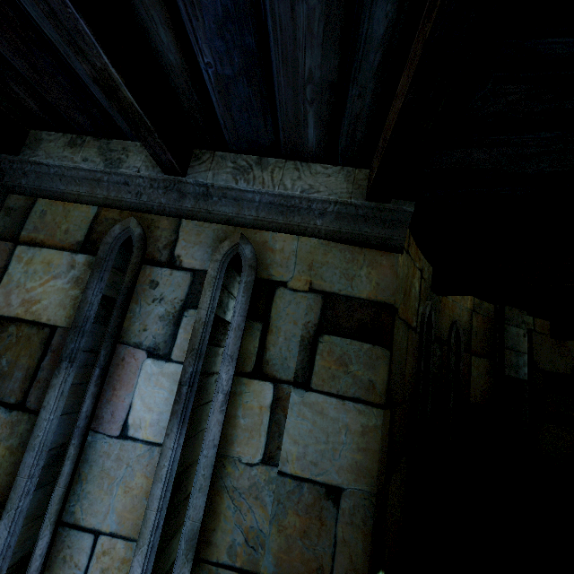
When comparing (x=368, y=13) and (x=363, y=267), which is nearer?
(x=368, y=13)

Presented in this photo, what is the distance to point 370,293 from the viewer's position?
7.37ft

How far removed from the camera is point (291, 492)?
1.92 meters

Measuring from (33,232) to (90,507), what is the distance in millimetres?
2253

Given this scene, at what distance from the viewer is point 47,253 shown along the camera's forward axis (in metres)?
2.48

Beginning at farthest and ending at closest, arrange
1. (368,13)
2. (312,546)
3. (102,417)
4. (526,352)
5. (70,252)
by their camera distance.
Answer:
(526,352) → (70,252) → (102,417) → (312,546) → (368,13)

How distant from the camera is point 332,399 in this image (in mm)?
2062

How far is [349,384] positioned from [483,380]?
3.02 meters

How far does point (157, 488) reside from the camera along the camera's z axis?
1935 millimetres

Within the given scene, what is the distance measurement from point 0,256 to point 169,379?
1903 mm

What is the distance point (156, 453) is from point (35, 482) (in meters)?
0.88

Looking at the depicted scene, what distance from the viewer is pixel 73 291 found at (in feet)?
7.80

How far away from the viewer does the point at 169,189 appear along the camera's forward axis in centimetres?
244

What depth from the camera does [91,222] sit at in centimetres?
253

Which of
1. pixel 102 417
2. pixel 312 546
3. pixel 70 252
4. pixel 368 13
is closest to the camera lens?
pixel 368 13

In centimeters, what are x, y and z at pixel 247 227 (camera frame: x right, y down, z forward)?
(-33, -50, 243)

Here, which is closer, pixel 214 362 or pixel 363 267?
pixel 363 267

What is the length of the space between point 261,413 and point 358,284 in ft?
3.95

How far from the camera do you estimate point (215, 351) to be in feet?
8.00

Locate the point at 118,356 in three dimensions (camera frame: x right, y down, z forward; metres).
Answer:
(-1.30, 0.54, 2.22)

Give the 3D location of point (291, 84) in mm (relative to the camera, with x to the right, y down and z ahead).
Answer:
(24, -1206, 1712)

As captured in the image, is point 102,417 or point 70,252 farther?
point 70,252

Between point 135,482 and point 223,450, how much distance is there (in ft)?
2.10
